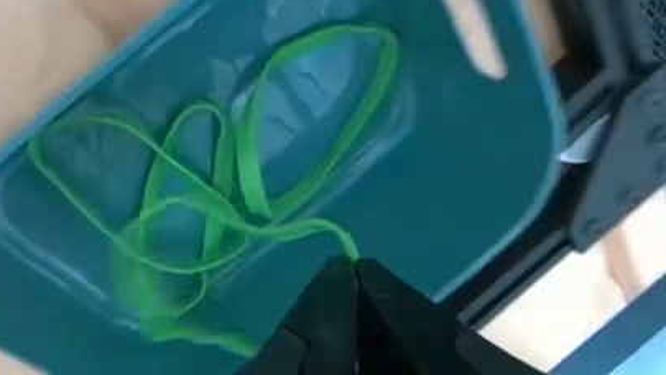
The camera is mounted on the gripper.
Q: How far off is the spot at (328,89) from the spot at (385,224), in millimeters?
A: Around 47 mm.
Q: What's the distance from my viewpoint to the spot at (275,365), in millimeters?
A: Around 63 mm.
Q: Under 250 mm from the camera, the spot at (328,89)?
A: Yes.
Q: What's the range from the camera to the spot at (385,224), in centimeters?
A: Around 17.5 cm.
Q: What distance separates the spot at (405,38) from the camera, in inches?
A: Around 6.5 in.
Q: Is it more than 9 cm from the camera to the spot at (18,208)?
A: Yes.
